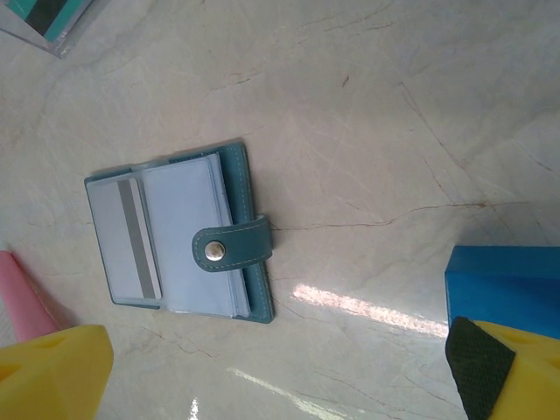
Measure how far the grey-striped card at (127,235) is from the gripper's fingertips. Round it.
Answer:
About 7 in.
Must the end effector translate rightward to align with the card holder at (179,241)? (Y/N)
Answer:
N.
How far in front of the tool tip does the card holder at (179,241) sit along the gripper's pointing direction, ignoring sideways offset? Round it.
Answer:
About 5 in.
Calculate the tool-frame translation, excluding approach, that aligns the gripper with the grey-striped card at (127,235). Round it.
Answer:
Left 4 in, down 2 in.
